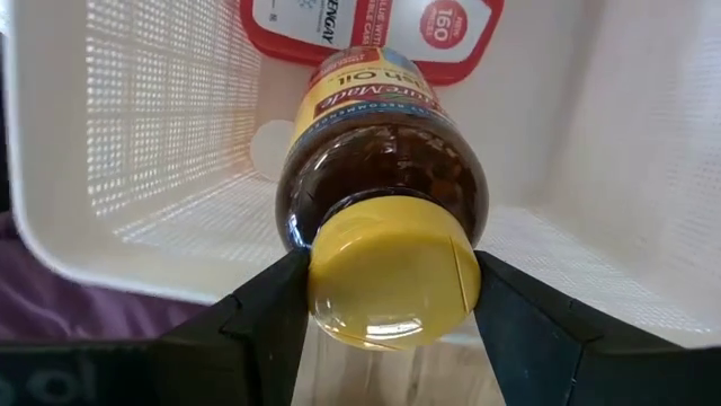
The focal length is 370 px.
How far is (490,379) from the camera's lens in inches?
15.12

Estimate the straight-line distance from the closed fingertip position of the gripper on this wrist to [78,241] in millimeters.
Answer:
128

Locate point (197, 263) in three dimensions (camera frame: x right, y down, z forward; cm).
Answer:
(-6.8, 2.3, 14.9)

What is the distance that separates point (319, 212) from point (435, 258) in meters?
0.04

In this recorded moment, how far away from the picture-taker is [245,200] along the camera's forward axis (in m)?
0.23

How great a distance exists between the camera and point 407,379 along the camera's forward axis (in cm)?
38.6

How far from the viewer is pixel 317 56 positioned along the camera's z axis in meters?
0.23

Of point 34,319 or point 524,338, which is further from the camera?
point 34,319

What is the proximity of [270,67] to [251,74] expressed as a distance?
15 millimetres

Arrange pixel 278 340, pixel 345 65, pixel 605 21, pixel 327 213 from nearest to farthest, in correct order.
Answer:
pixel 278 340, pixel 327 213, pixel 345 65, pixel 605 21

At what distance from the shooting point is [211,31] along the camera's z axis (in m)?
0.22

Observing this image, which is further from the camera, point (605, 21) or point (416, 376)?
point (416, 376)

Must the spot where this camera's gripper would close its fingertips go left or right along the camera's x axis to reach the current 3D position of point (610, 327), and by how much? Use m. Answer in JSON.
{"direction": "right", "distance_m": 0.033}

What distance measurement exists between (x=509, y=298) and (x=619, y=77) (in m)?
0.24

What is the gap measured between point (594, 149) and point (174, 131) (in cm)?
27.5

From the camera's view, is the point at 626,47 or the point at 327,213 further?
the point at 626,47

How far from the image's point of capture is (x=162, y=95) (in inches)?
7.40

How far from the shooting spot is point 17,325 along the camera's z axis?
28.9cm

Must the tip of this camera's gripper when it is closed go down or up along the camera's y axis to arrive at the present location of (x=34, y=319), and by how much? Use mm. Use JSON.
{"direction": "down", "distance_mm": 72}

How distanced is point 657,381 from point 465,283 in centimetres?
4.2

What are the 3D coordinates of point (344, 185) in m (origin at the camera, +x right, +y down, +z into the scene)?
(-0.005, -0.006, 0.100)

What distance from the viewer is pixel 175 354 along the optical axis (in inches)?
1.57

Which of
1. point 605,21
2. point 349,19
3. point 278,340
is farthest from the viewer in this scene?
point 605,21

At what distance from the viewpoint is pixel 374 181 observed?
0.323 ft

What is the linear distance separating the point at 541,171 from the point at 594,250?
4.08 inches

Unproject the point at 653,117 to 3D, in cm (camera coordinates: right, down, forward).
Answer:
(17.0, -5.1, 21.1)

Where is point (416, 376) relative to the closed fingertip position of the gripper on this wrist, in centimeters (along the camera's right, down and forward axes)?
(4.6, 16.1, 27.5)
